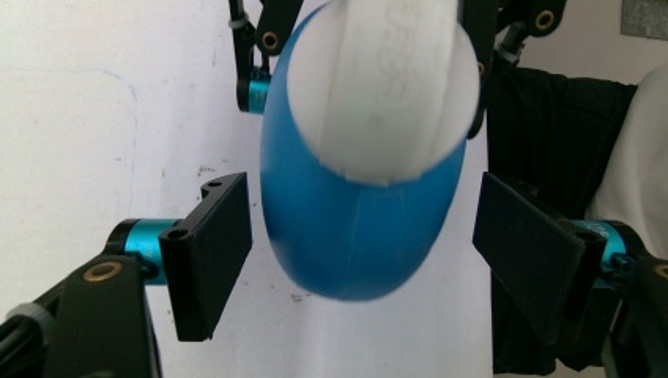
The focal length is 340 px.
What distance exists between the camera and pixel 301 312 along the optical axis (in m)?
0.278

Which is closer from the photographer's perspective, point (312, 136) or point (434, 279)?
point (312, 136)

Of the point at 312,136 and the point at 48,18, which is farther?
the point at 48,18

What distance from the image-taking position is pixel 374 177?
102 millimetres

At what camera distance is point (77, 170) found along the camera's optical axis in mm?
281

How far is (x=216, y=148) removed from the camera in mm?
287

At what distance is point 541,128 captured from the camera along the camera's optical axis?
408 mm

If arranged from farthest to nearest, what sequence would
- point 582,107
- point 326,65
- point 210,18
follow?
point 582,107 > point 210,18 > point 326,65

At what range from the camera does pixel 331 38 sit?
0.321ft

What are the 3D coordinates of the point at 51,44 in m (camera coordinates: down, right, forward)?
(-0.123, -0.241, 0.289)

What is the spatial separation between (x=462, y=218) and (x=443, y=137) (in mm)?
208

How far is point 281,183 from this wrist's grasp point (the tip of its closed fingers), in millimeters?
29

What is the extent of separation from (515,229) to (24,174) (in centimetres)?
35.7

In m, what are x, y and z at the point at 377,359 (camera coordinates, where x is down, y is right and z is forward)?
(0.139, 0.035, 0.278)

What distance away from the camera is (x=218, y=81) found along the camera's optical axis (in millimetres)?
292

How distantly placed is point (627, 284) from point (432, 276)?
22.2cm

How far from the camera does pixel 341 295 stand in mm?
130

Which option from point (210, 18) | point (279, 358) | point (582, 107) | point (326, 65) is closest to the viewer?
point (326, 65)

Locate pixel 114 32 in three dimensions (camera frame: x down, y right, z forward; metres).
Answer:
(-0.135, -0.189, 0.292)

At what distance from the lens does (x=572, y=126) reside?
1.304 ft

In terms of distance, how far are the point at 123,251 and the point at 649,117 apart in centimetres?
47.2

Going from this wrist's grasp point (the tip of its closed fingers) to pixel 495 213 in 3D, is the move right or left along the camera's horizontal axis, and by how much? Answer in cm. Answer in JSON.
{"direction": "right", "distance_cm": 3.9}

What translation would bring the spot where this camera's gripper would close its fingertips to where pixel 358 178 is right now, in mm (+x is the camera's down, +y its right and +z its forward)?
(-11, -2, -11)

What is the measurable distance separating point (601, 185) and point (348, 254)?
411mm

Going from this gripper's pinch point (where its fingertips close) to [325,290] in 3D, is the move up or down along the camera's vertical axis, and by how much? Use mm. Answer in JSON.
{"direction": "down", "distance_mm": 31}

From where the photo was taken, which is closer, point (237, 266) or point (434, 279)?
point (237, 266)
